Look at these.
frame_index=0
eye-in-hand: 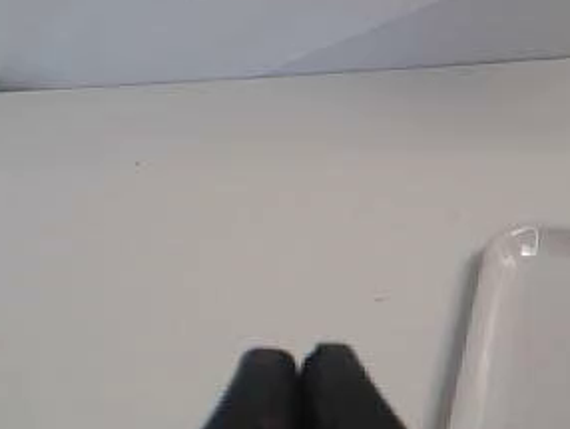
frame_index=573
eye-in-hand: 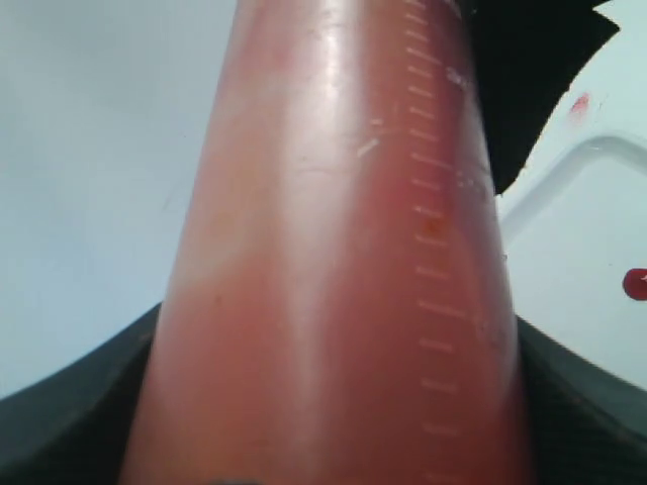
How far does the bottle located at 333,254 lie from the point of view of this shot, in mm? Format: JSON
{"estimate_mm": 78}

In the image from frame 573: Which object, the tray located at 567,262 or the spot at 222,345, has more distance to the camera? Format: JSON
{"estimate": "tray located at 567,262"}

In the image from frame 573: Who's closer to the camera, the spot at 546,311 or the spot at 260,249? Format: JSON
{"estimate": "spot at 260,249"}

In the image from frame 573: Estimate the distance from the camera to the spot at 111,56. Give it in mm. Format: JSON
{"estimate_mm": 440}

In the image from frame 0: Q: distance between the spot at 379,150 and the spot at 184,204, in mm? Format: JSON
{"estimate_mm": 125}

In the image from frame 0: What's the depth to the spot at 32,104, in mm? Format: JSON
{"estimate_mm": 674}

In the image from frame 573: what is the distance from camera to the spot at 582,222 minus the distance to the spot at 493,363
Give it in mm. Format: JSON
{"estimate_mm": 277}

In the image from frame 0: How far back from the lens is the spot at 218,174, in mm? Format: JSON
{"estimate_mm": 577}

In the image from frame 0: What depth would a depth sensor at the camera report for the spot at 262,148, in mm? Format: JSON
{"estimate_mm": 601}

